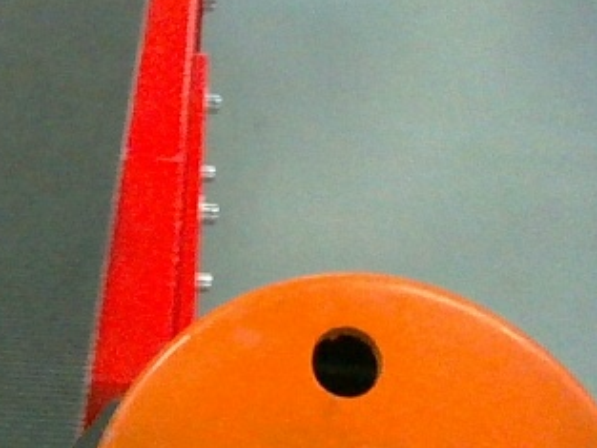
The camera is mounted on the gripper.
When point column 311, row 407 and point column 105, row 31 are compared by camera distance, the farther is point column 105, row 31.
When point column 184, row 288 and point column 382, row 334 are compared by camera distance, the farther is point column 184, row 288.
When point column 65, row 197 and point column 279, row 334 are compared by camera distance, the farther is point column 65, row 197.
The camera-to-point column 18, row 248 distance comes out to 12.5 inches.
